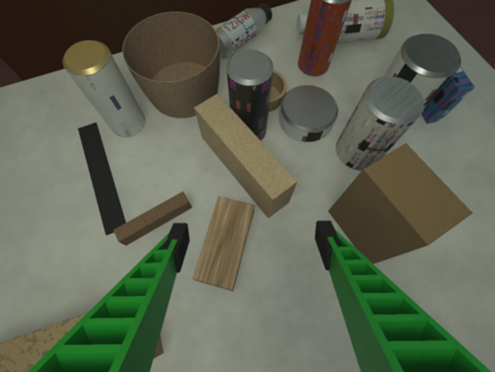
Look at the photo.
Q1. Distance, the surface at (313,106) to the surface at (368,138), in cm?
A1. 10.6

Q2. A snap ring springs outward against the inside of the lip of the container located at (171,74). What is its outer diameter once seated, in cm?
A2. 12.8

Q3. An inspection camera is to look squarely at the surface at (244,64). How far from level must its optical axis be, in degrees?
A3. 90

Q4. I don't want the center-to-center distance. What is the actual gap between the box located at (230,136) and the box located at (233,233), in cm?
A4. 0.9

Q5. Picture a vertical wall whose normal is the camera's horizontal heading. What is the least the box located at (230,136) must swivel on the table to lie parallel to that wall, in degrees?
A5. 52

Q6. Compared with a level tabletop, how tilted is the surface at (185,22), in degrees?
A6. 87

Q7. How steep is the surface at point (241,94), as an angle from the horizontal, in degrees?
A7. 90

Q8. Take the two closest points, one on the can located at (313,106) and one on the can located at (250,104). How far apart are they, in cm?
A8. 2.2

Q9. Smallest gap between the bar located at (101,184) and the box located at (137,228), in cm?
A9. 0.5

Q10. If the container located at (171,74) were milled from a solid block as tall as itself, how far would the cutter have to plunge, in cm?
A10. 8.4

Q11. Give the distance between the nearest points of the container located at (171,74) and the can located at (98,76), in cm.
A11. 1.2

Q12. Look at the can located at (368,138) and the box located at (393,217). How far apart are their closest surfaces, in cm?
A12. 3.2

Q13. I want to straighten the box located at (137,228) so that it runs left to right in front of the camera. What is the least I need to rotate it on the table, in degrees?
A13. 32

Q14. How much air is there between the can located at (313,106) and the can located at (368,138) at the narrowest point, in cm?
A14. 1.7

